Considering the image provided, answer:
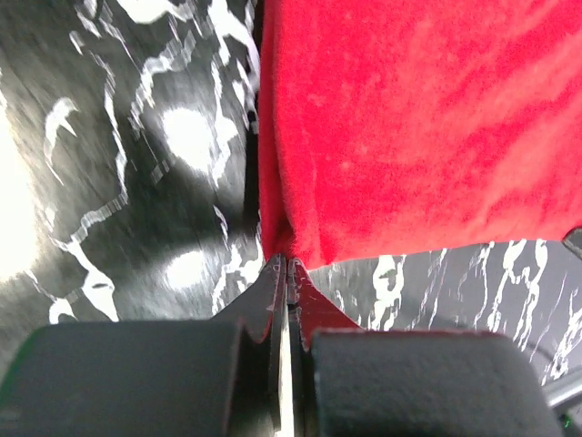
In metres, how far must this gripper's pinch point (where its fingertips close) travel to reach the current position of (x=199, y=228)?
0.043

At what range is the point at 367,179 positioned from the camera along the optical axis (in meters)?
0.168

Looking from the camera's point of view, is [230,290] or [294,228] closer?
[294,228]

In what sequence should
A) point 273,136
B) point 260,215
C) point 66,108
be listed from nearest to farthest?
1. point 66,108
2. point 273,136
3. point 260,215

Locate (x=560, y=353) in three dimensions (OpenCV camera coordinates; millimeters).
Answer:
(303, 149, 396)

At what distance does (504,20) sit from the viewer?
0.584ft

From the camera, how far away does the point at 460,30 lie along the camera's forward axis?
16.9 cm

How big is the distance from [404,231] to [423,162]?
0.121ft

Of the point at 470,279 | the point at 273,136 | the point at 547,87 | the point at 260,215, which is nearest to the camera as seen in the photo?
the point at 273,136

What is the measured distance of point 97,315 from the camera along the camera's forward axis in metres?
0.148

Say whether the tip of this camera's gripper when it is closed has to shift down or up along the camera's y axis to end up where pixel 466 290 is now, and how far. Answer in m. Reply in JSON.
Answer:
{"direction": "down", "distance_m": 0.033}

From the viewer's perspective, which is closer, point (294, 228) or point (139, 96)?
point (139, 96)

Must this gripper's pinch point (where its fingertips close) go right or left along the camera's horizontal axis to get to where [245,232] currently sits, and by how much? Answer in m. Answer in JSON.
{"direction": "left", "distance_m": 0.020}

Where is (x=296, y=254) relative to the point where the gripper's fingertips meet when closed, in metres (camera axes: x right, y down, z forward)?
(0.003, -0.005, 0.003)

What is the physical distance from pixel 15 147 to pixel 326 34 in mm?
120

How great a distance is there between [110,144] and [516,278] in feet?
1.033

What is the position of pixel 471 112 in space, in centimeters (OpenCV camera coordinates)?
(9.5, -5.8, 18.7)

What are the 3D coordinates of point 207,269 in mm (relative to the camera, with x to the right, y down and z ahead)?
(-39, 22, 164)

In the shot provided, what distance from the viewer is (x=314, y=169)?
0.505 ft

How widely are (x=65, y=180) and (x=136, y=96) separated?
40 millimetres

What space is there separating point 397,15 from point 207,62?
0.279 ft

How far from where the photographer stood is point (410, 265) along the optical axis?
22.8cm

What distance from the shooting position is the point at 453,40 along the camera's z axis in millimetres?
169

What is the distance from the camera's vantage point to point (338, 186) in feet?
0.531

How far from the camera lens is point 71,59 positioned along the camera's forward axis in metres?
0.116

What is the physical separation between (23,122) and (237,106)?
0.075m

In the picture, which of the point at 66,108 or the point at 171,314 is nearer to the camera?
the point at 66,108
